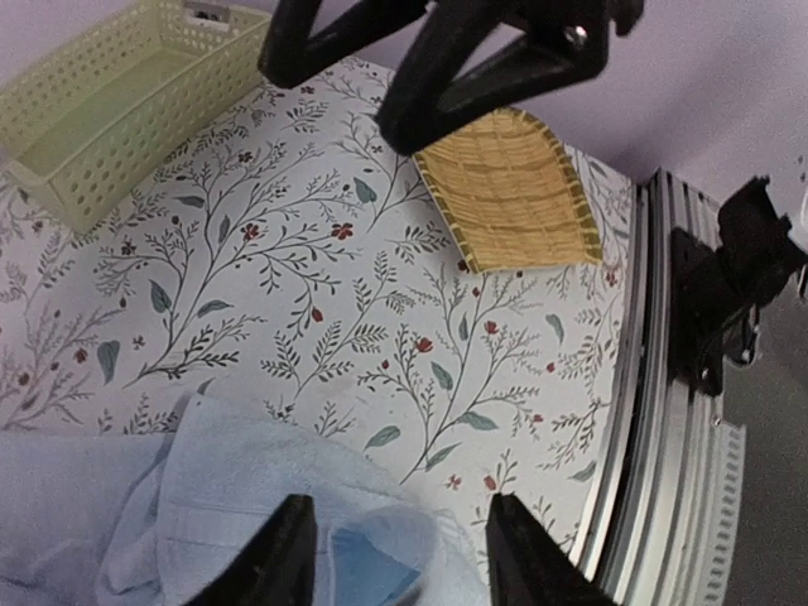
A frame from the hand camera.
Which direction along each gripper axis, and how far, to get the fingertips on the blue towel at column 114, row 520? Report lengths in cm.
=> 18.2 centimeters left, then 13.0 centimeters down, then 6.2 centimeters forward
